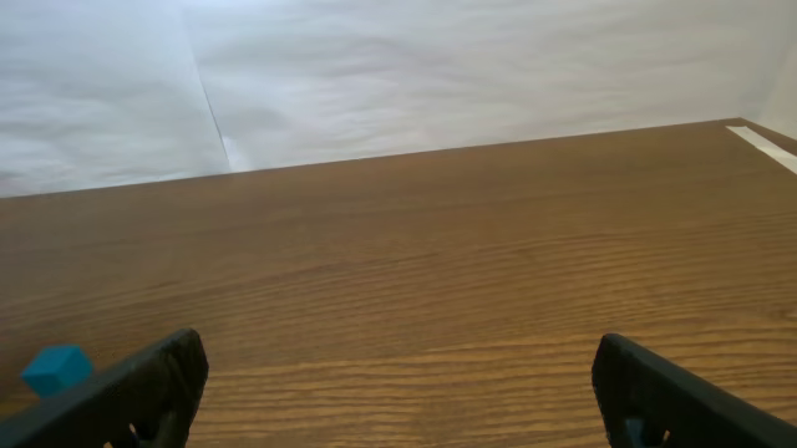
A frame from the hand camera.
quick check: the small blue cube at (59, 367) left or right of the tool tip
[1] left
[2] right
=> [1]
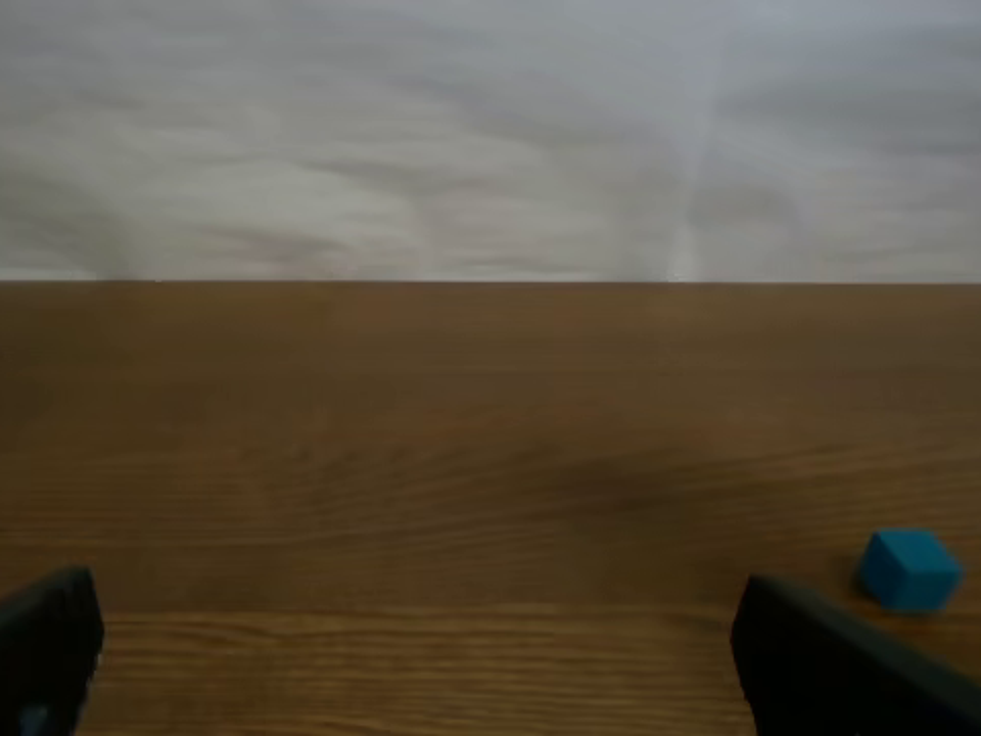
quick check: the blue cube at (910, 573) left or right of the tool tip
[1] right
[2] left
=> [1]
